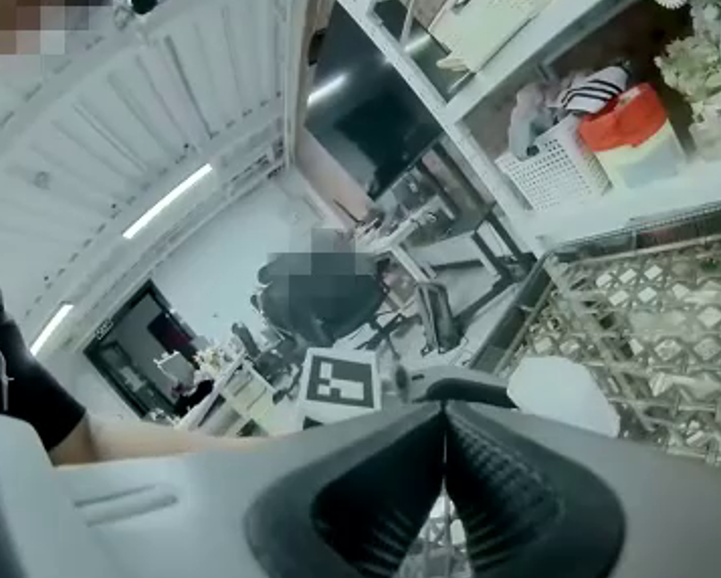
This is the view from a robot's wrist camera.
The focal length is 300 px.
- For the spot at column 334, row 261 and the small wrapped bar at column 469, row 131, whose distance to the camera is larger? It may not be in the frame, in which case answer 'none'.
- none
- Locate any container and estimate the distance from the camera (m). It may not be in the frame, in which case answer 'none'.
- column 562, row 391, 0.20 meters
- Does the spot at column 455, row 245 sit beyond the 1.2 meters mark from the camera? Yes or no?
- Yes.
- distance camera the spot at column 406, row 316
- 2.80 meters.
